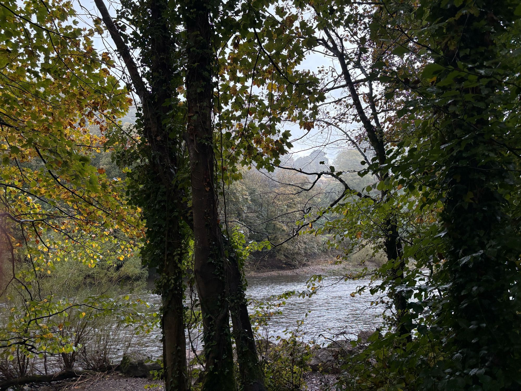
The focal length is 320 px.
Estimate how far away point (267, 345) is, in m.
5.00
